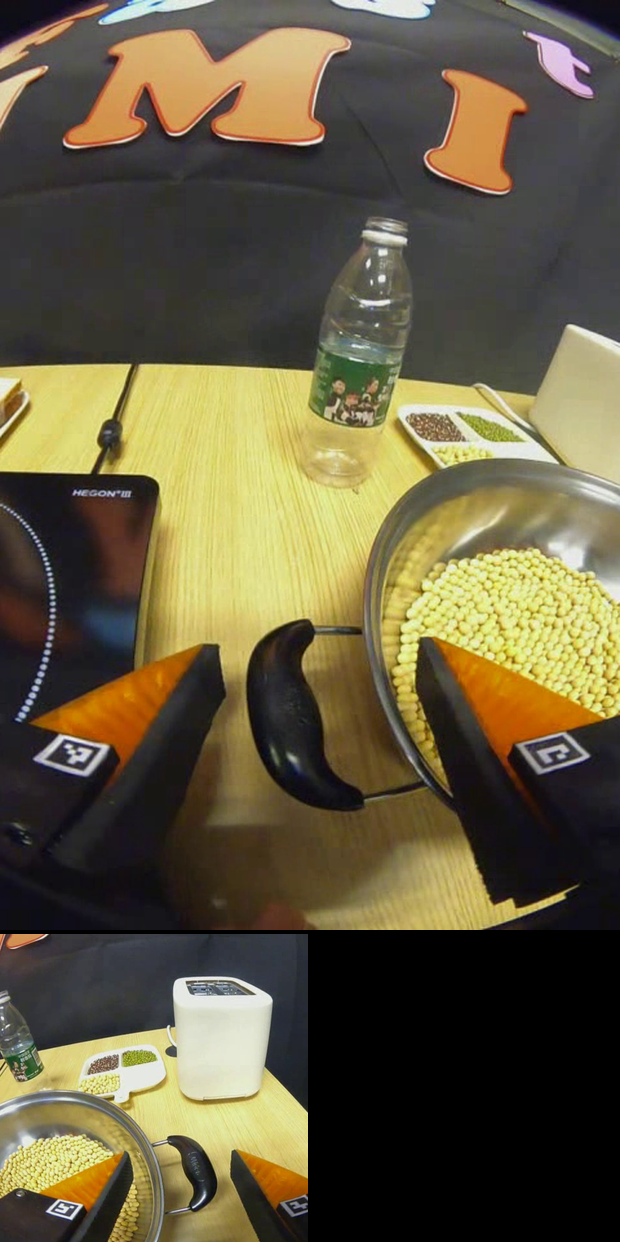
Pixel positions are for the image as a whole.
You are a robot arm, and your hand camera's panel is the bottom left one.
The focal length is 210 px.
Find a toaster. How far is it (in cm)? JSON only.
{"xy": [223, 1037], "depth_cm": 23.1}
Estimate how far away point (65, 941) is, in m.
0.421
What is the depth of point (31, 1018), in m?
0.521
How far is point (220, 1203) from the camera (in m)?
0.157
